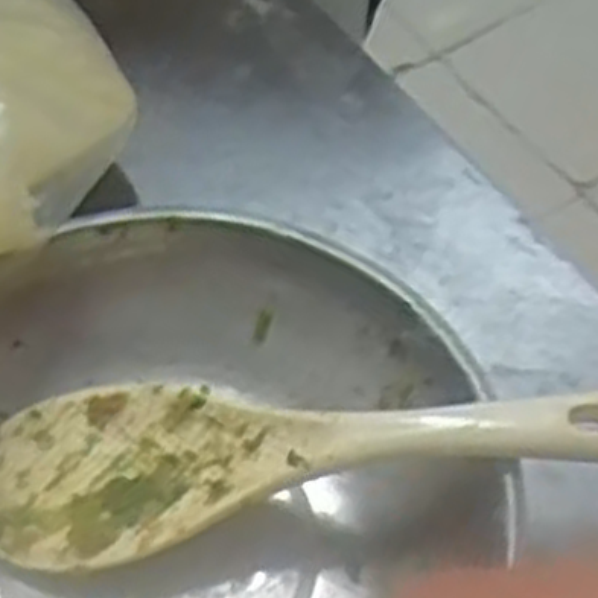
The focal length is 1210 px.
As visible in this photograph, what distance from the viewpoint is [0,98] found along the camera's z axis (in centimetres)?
45.8

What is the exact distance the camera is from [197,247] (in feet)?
1.638

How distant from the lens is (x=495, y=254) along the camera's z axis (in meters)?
0.559

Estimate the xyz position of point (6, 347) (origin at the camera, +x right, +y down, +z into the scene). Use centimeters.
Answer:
(-12.2, 2.0, 49.8)

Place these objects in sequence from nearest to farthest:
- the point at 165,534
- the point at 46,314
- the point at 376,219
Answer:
the point at 165,534 < the point at 46,314 < the point at 376,219

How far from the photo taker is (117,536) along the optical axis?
44.6cm

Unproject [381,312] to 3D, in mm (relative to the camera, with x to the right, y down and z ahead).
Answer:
(32, 6, 489)

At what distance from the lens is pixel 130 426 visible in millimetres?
476

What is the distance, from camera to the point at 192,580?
1.490 ft

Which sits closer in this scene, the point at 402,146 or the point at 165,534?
the point at 165,534

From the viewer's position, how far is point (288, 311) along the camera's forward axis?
0.504 meters

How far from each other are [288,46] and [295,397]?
206mm

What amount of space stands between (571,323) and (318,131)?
156 mm

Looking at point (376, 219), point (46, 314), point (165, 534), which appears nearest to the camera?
point (165, 534)

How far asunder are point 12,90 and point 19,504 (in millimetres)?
161

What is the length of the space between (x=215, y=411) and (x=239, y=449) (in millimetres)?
20

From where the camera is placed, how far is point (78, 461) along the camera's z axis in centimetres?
47.5

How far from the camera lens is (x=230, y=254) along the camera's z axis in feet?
1.643

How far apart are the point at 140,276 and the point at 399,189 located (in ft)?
0.469

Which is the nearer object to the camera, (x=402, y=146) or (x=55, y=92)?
(x=55, y=92)

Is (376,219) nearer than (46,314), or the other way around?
(46,314)

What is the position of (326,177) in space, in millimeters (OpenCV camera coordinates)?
(12, -57, 583)

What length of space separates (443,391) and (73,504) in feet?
0.492
